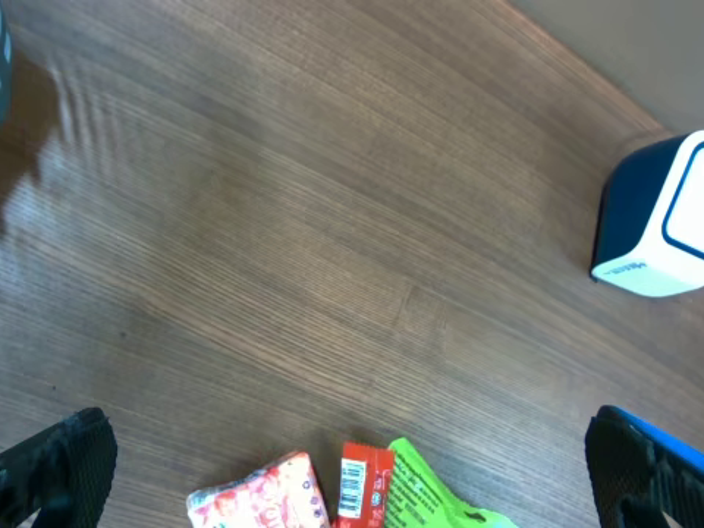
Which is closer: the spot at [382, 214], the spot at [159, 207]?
The spot at [159, 207]
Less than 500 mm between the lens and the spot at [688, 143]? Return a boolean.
True
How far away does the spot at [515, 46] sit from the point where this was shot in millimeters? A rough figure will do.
431 mm
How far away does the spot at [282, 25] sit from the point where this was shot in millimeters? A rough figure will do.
354 mm
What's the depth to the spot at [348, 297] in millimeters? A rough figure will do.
341 mm
